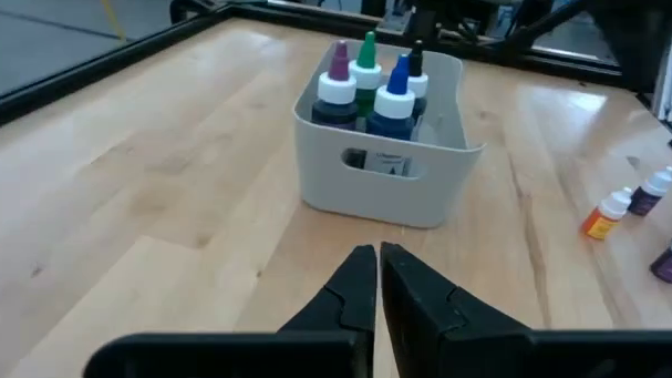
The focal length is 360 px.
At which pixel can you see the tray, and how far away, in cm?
(372,197), 28.0 cm

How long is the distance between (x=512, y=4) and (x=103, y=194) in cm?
88.0

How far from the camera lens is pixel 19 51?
2.39m

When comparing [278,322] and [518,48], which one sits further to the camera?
[518,48]

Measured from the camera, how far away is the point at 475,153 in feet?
0.79

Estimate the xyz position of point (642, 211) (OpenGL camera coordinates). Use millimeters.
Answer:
(288, -21, -329)

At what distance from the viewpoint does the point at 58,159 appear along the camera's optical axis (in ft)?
1.05

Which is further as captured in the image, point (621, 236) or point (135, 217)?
point (621, 236)

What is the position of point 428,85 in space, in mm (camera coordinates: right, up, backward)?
(106, 117, -407)

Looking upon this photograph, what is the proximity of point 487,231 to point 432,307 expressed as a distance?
0.852 ft

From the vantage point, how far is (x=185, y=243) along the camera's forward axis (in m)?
0.26

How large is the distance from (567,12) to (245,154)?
0.57 m

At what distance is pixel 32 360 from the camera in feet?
0.63

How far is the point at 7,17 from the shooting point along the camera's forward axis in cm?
285.6

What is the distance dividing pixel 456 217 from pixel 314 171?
0.431 ft

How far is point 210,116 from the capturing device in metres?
0.40

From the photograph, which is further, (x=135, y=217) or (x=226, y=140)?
(x=226, y=140)

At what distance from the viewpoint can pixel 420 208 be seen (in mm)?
279
